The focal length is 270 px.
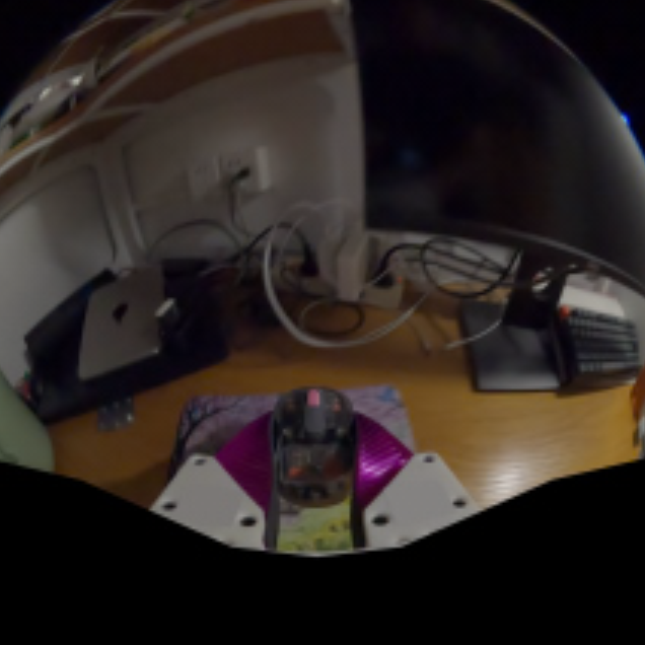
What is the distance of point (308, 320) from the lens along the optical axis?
0.419 metres

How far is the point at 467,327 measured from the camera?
36.7 centimetres

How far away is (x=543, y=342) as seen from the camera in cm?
31.7

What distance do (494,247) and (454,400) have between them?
1.145 feet

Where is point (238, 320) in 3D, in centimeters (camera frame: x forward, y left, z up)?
(42.7, 13.8, 0.2)

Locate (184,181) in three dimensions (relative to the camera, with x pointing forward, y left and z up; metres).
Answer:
(0.480, 0.313, 0.319)

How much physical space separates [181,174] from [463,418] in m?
0.691

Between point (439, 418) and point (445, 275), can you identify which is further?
point (445, 275)

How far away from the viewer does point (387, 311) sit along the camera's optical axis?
425 millimetres

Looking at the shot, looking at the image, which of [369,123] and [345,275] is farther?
[345,275]

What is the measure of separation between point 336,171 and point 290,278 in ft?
0.701

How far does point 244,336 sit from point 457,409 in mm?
316

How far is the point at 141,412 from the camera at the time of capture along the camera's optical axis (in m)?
0.283

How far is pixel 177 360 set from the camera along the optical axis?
318mm

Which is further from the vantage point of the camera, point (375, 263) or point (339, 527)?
point (375, 263)

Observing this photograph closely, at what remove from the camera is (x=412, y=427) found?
26.7 centimetres

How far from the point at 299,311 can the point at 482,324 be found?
0.982 ft

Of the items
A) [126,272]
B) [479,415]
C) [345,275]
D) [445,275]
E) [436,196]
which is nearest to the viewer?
[436,196]

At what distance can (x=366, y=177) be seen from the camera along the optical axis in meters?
0.198

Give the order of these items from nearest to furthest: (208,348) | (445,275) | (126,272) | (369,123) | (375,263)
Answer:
(369,123)
(208,348)
(375,263)
(445,275)
(126,272)

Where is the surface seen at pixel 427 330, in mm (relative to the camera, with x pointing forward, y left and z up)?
(385, -160, -12)

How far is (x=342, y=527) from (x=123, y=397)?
328mm

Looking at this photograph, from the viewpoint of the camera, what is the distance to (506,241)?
0.195 meters
